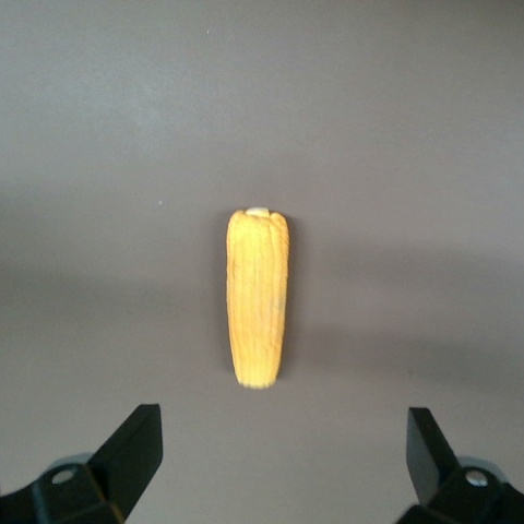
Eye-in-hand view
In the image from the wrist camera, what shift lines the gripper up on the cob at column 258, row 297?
left by 3.5 cm, up by 1.1 cm
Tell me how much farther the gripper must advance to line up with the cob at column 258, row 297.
18.6 cm
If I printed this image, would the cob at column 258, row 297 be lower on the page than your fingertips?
no
